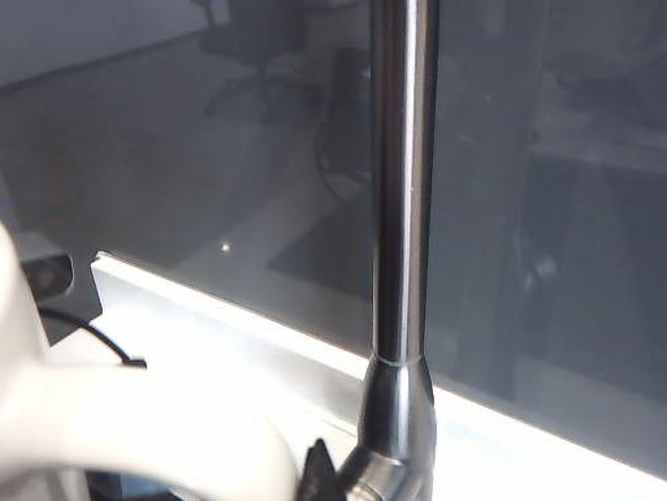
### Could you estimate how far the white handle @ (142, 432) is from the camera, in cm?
7.6 cm

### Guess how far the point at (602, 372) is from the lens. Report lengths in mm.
306 mm

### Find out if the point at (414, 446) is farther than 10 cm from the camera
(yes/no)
yes

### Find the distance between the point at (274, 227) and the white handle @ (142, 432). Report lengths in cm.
32.0 cm

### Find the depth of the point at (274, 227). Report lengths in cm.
39.4 cm

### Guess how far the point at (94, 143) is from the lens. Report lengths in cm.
45.7 cm

